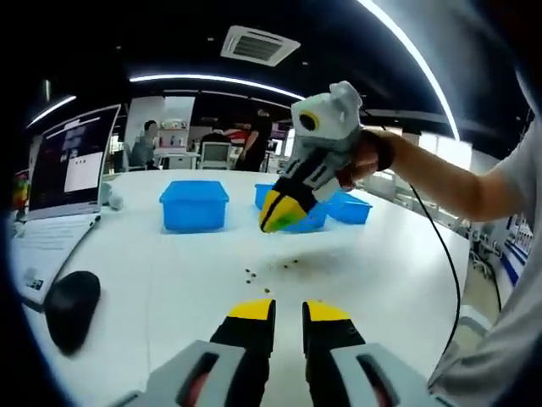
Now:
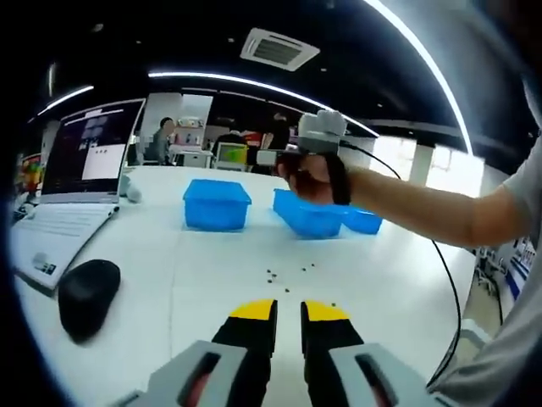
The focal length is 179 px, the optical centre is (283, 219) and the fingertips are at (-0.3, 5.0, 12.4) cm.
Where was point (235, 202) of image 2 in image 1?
[212, 200]
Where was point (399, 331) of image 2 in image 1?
[394, 326]
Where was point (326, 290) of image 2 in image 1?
[311, 287]
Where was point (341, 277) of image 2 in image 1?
[327, 272]
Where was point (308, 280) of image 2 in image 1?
[290, 277]
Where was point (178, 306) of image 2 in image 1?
[156, 313]
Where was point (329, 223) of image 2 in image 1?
[313, 215]
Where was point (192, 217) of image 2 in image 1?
[170, 220]
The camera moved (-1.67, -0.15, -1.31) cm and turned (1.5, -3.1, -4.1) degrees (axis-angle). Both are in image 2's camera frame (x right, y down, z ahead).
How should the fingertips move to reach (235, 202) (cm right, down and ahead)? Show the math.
Match in image 1: (212, 200)
Lens distortion: too large to triangulate
Estimated depth ≈ 29.9 cm
Right of the camera ≈ -8.4 cm
Down from the camera ≈ -3.0 cm
Offset = (right, down, depth) - fingertips = (-8.4, -3.0, 29.9) - (-0.3, 5.0, 12.4) = (-8.1, -8.0, 17.5) cm
Between the fingers? no
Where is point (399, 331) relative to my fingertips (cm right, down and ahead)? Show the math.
Match in image 1: (394, 326)
Lens distortion: too large to triangulate
Estimated depth ≈ 14.4 cm
Right of the camera ≈ 13.3 cm
Down from the camera ≈ 12.8 cm
Offset = (right, down, depth) - fingertips = (13.3, 12.8, 14.4) - (-0.3, 5.0, 12.4) = (13.6, 7.8, 2.0) cm
Between the fingers? no
